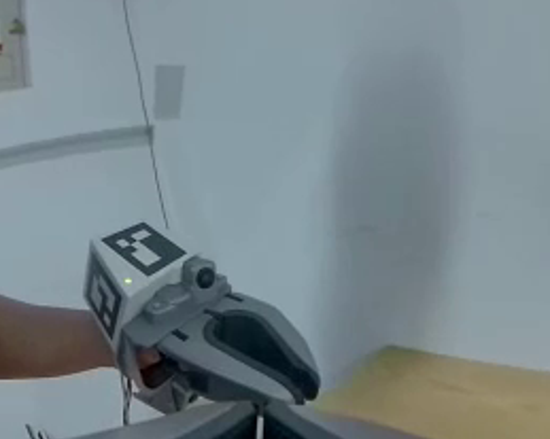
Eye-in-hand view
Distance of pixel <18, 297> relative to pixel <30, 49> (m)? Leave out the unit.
0.828
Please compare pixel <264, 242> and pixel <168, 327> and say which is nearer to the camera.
pixel <168, 327>
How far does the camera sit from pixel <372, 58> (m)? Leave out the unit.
0.508
